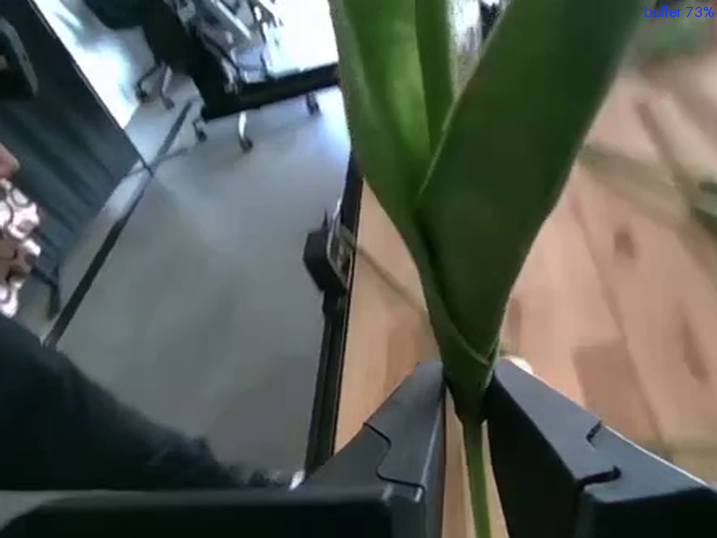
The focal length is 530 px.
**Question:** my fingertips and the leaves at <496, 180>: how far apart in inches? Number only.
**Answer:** 1.9

